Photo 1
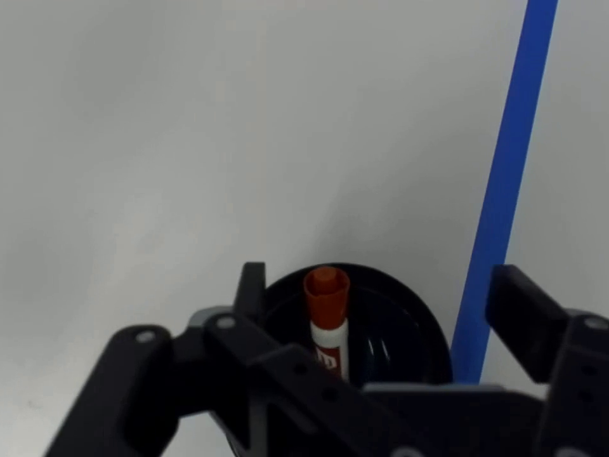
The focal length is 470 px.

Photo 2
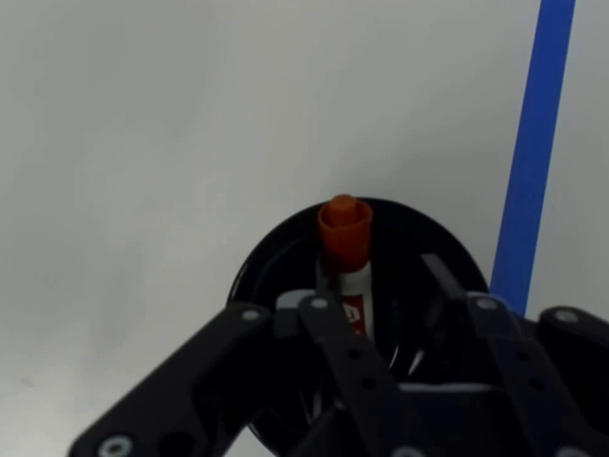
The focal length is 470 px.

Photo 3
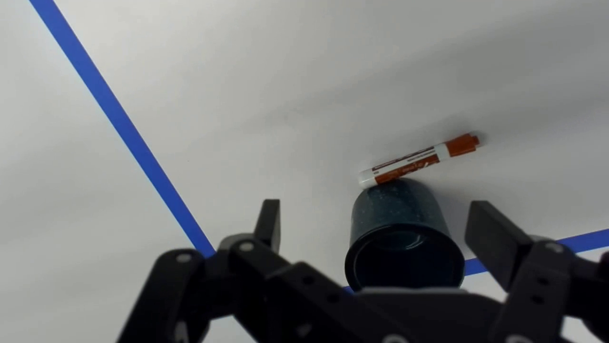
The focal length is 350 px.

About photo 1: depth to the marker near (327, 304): 19 cm
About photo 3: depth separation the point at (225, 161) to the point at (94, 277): 12 cm
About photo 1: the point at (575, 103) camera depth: 34 cm
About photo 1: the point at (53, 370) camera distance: 26 cm
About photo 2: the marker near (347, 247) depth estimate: 16 cm
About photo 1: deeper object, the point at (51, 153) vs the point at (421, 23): the point at (421, 23)
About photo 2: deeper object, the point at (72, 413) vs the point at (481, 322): the point at (72, 413)
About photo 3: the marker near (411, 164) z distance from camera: 35 cm
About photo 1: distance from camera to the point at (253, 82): 31 cm
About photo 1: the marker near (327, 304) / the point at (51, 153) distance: 20 cm
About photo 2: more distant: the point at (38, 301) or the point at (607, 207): the point at (607, 207)
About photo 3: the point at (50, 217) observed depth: 46 cm
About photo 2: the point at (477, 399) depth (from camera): 9 cm
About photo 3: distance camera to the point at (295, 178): 38 cm
